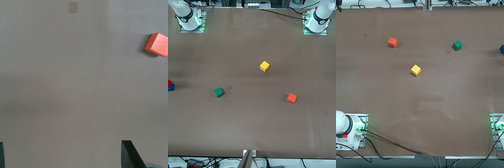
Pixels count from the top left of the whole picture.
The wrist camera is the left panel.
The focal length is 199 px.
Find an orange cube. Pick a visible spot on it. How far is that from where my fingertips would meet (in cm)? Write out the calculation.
Where the fingertips would meet: at (63, 144), depth ≈ 16.4 cm
Orange cube: at (159, 44), depth ≈ 52.2 cm
Ahead = object depth - fingertip depth = 52.2 - 16.4 = 35.8 cm
Right of the fingertips ≈ 23.1 cm
Down from the fingertips ≈ -13.0 cm
Total distance = √(ahead² + right² + down²) = √(35.8² + 23.1² + (-13.0)²) = 44.5 cm
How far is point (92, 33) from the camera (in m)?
0.565
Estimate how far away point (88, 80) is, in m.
0.582
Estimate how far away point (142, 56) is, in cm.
57.1
